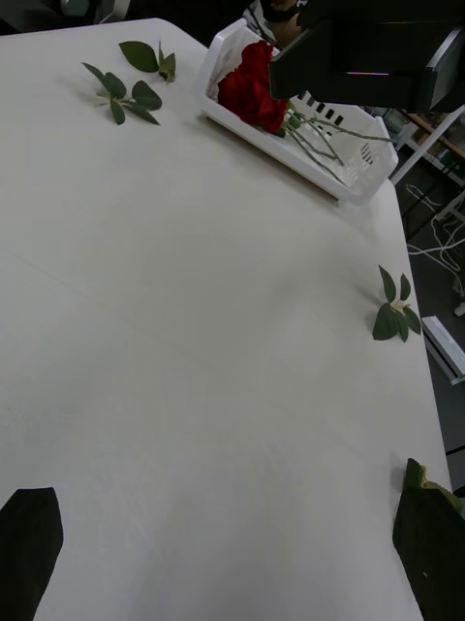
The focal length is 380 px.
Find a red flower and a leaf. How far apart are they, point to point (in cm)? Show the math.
Red flower: at (247, 91), depth ≈ 62.4 cm
Leaf: at (142, 56), depth ≈ 65.9 cm
Offset across the image ≈ 20.0 cm
Depth offset = 65.9 - 62.4 = 3.5 cm
Straight-line distance = √(offset across the image² + depth offset²) = √(20.0² + 3.5²) = 20.3 cm
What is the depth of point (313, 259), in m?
0.543
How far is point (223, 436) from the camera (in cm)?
30.0
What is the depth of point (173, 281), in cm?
37.9
